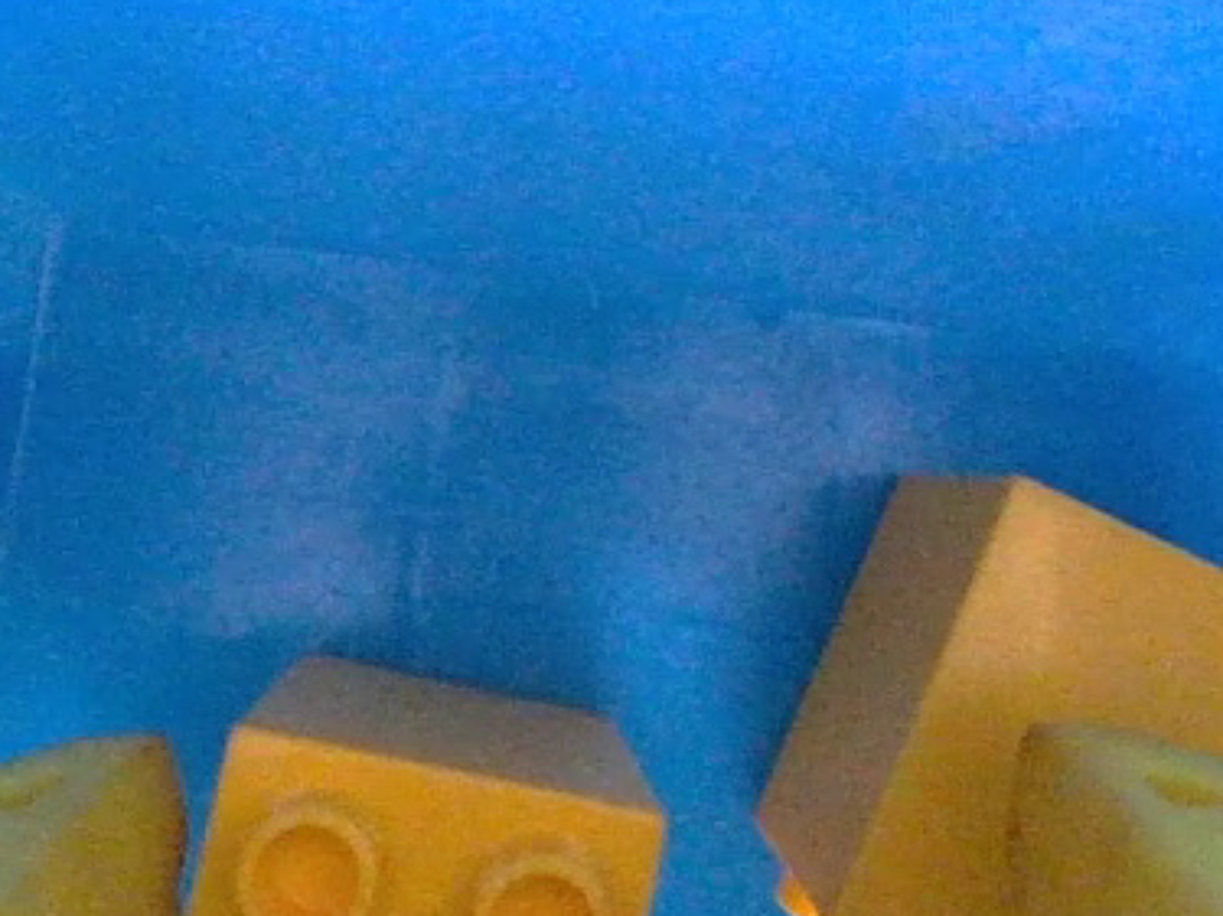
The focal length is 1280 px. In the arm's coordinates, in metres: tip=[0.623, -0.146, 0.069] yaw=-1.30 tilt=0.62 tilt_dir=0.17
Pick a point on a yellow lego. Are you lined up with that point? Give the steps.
Yellow lego: pixel (412, 878)
Going straight down, the gripper lands at: (591, 802)
Gap right in the image: about -0.013 m
Gap up in the image: about -0.005 m
Image right, in the arm's axes = (cos(yaw), sin(yaw)) = (cos(-1.30), sin(-1.30)) = (0.267, -0.964)
Image up, in the arm's axes = (-sin(yaw), cos(yaw)) = (0.964, 0.267)
Move = gap right * image right + gap up * image up = -0.013 * (0.267, -0.964) + (-0.005) * (0.964, 0.267) = (-0.008, 0.011) m
New position = tip + move = (0.623, -0.146) + (-0.008, 0.011) = (0.615, -0.135) m
Distance to move = sqrt((-0.008)^2 + 0.011^2) = 0.014 m
Lined up (within 0.02 m)? 0.014 < 0.02, so yes
